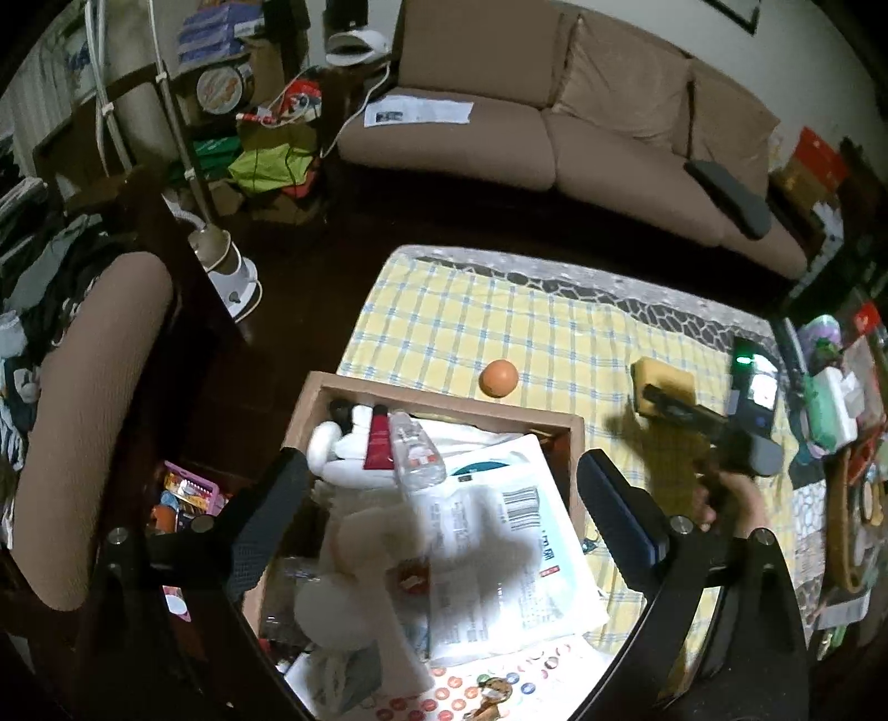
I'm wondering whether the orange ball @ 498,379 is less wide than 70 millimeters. Yep
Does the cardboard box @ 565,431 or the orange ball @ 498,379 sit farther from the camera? The orange ball
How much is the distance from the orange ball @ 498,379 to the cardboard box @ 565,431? 103 millimeters
